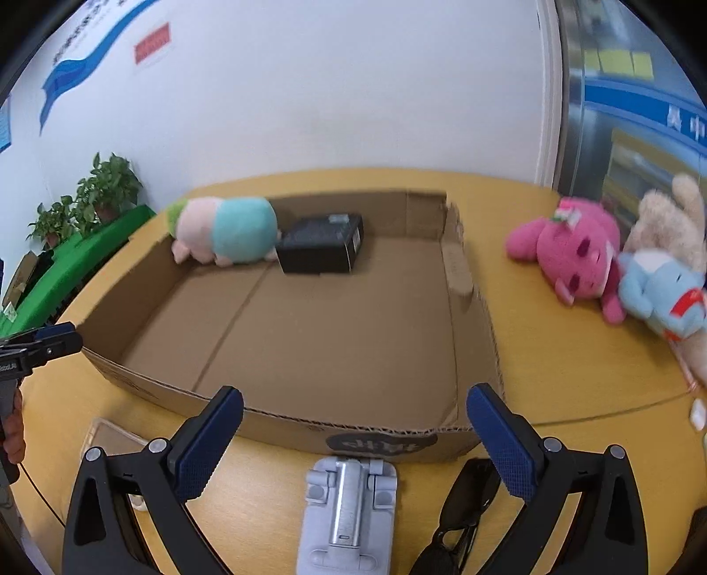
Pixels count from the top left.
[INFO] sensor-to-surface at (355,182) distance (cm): 67.9
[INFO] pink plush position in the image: (570,248)
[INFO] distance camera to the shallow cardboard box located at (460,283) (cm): 23.2
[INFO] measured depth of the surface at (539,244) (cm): 32.3
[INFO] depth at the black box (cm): 33.4
